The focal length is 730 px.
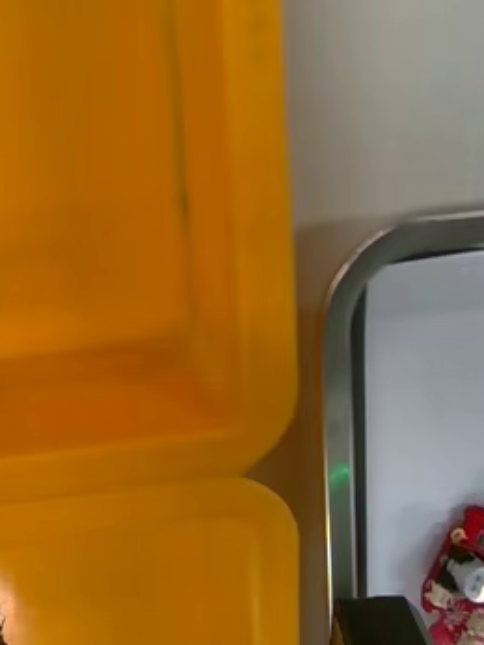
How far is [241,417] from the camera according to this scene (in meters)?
0.220

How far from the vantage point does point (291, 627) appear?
0.252 metres

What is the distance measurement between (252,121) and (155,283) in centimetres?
9.4

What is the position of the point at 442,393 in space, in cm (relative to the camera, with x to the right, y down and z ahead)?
(8.1, 2.8, 30.9)

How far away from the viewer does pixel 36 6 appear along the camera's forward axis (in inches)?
8.95

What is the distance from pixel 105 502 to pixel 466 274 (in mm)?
164

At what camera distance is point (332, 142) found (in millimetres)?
265

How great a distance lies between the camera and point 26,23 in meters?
0.229

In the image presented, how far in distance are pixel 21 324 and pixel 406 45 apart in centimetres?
17.1

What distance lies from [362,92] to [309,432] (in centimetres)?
13.3

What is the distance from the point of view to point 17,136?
0.240 m

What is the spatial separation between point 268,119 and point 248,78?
1.2cm

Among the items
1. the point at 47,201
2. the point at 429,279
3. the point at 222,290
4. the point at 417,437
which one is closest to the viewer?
the point at 222,290

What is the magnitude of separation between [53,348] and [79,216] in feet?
0.167

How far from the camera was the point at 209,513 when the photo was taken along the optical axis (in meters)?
0.230

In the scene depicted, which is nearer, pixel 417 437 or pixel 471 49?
pixel 471 49

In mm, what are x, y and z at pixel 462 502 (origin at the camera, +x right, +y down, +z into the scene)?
(95, 78, 330)

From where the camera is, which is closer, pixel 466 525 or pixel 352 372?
pixel 352 372

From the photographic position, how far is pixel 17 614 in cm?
30.4

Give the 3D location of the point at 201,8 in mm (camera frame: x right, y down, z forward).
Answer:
(-11, -89, 202)

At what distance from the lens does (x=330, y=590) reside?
0.296m

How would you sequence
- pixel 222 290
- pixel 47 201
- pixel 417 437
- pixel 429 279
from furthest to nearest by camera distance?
1. pixel 417 437
2. pixel 429 279
3. pixel 47 201
4. pixel 222 290

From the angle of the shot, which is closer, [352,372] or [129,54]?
[129,54]
